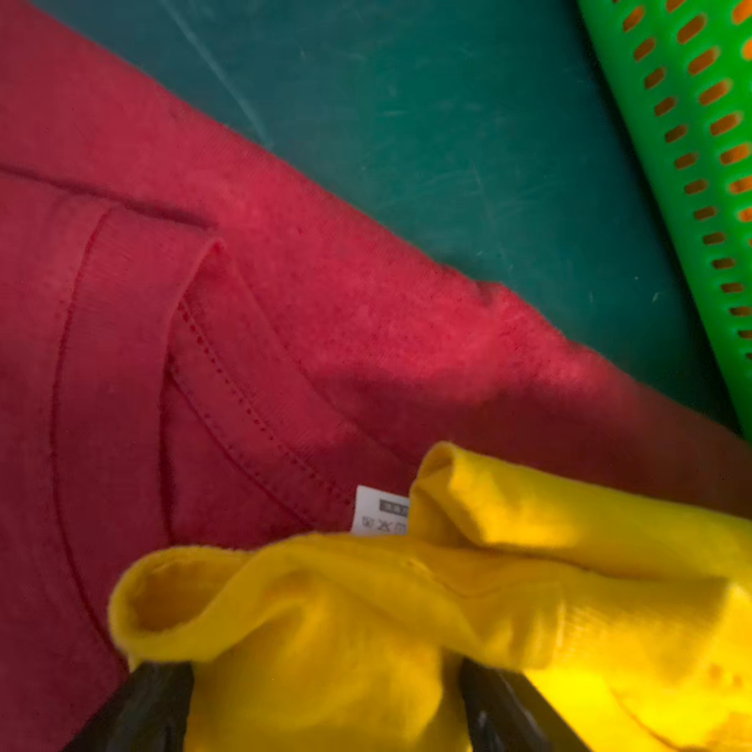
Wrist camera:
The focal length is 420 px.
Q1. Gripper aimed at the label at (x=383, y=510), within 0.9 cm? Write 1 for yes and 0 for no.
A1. 0

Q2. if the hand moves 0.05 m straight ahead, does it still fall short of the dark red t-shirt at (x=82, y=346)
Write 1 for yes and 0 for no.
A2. 0

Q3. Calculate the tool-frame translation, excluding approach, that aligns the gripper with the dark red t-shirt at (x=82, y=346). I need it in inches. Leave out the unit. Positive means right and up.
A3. -2.1, 2.2

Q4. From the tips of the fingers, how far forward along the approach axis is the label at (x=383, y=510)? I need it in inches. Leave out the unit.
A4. 0.7

